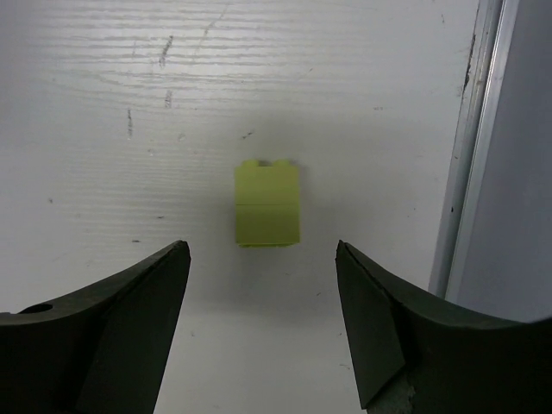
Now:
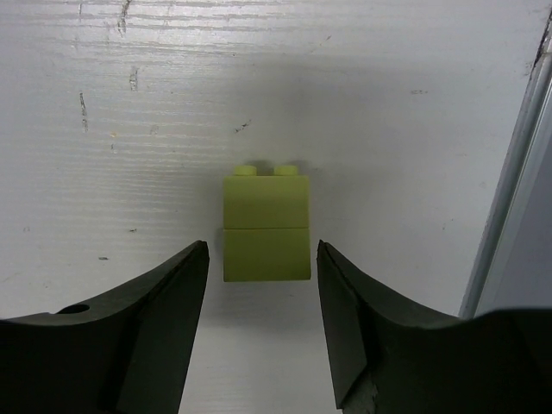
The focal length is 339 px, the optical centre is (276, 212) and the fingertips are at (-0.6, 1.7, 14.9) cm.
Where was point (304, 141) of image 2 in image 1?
[293, 145]
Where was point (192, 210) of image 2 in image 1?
[208, 200]
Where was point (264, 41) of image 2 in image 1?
[264, 72]
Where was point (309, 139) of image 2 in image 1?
[297, 143]
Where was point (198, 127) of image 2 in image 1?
[214, 135]
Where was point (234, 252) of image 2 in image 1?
[243, 222]
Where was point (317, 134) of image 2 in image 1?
[304, 140]
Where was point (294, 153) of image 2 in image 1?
[286, 154]
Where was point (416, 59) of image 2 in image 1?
[375, 84]
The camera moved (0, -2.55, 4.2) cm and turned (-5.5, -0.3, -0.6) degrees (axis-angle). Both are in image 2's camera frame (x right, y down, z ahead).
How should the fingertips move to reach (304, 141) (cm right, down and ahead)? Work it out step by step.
Same point in image 1: (293, 145)
Lens distortion: small
Corrected for the turn = (293, 145) rotated by (5.5, 0.3, 0.6) degrees = (296, 111)
Disparity in y = 111 − 141 = -30 px
Pixels from centre = 111 − 212 = -101 px
Depth = (focal length × move down − pixels from centre × move ahead) ÷ disparity = (339 × (-2.55) − (-101) × 4.2) ÷ (-30) = (-864.45 − (-424.2)) ÷ (-30) = -440.25 ÷ (-30) = 14.7 cm
Right of the camera = (x − centre x) × depth ÷ focal length = (304 − 276) × 14.7 ÷ 339 = 1.2 cm
Down from the camera = (y − centre y) × depth ÷ focal length = (141 − 212) × 14.7 ÷ 339 = -3.1 cm
Offset = (right, down, depth) − fingertips = (1.2, -3.1, 14.7) − (-0.6, 1.7, 14.9) = (1.8, -4.8, -0.2) cm
Between the fingers? no
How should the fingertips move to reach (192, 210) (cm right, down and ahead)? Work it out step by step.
Same point in image 1: (208, 200)
Lens distortion: small
Corrected for the turn = (208, 200) rotated by (5.5, 0.3, 0.6) degrees = (210, 167)
Disparity in y = 167 − 210 = -43 px
Pixels from centre = 167 − 212 = -45 px
Depth = (focal length × move down − pixels from centre × move ahead) ÷ disparity = (339 × (-2.55) − (-45) × 4.2) ÷ (-43) = (-864.45 − (-189)) ÷ (-43) = -675.45 ÷ (-43) = 15.7 cm
Right of the camera = (x − centre x) × depth ÷ focal length = (192 − 276) × 15.7 ÷ 339 = -3.9 cm
Down from the camera = (y − centre y) × depth ÷ focal length = (210 − 212) × 15.7 ÷ 339 = -0.1 cm
Offset = (right, down, depth) − fingertips = (-3.9, -0.1, 15.7) − (-0.6, 1.7, 14.9) = (-3.3, -1.8, 0.8) cm
Between the fingers? no
